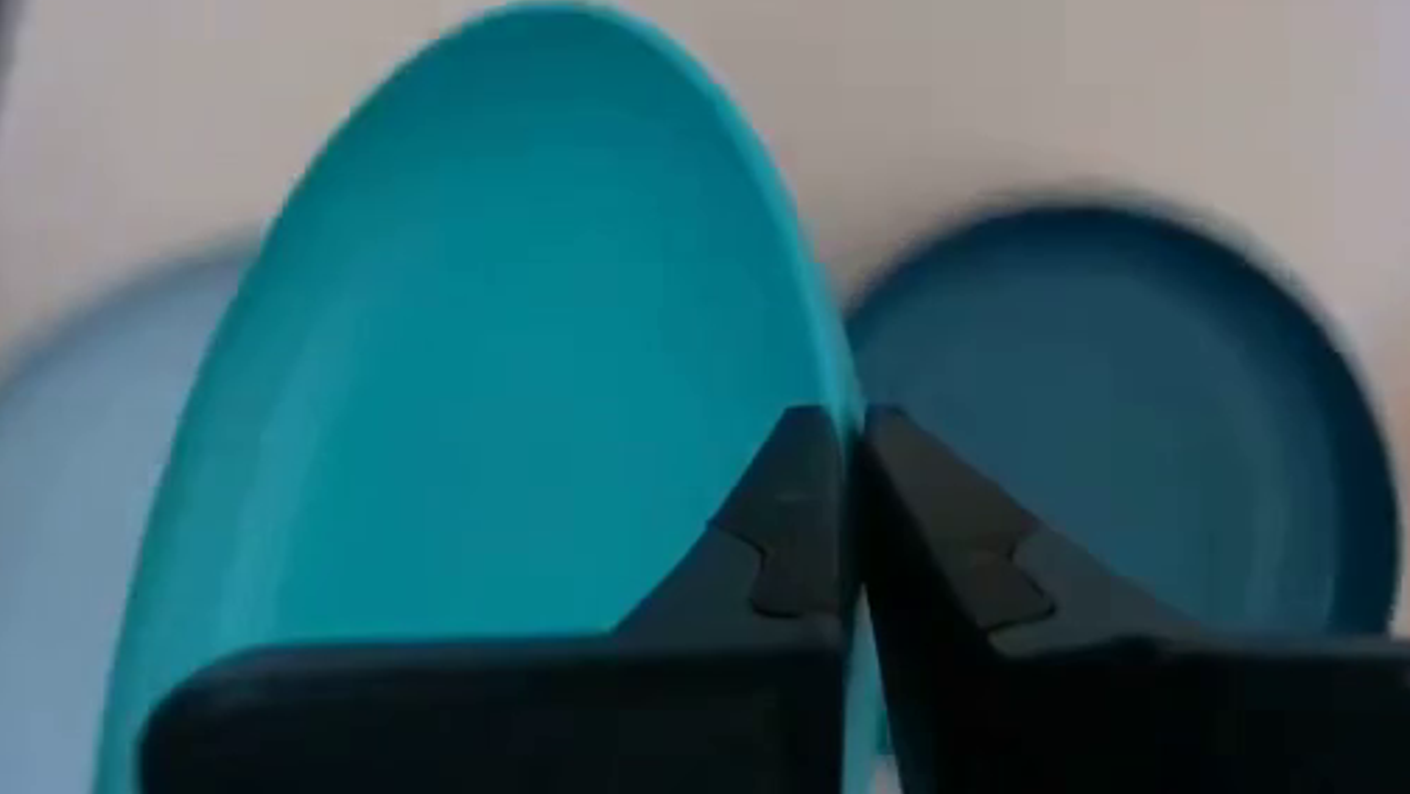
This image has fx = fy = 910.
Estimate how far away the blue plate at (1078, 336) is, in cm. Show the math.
Real size ~ 18.1 cm
Edge pixels: (935, 242), (1398, 567)
Size in pixels = sqrt((1398 - 935)**2 + (567 - 242)**2) = 566 px
Depth = focal length * real size / size in pixels = 910 * 18.1 / 566 = 29.1 cm
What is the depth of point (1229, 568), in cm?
29.4
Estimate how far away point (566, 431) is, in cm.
15.6
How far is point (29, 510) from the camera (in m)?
0.266
